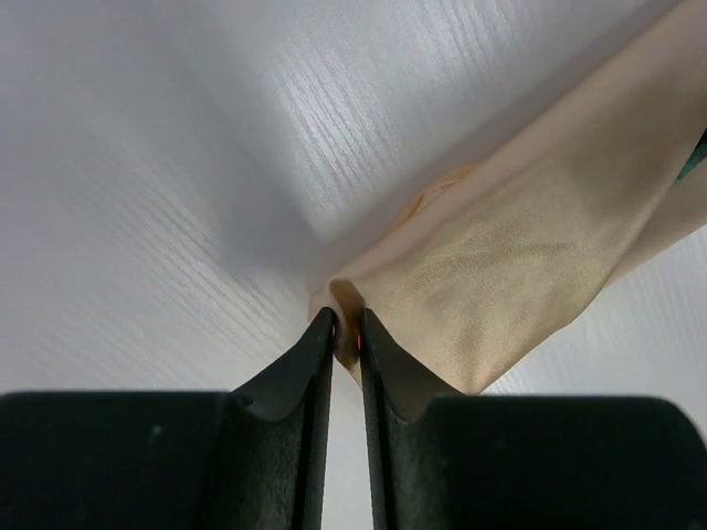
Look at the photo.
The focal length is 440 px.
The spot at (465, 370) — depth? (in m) ~0.174 m.
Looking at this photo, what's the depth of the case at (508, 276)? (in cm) ~16.0 cm.
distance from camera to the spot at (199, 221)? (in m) ~0.147 m.
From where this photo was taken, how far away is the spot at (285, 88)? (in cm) ~13.5 cm.
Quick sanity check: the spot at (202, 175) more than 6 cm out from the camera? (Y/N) Y.
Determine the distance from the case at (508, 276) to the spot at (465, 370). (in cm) ~4.2 cm.
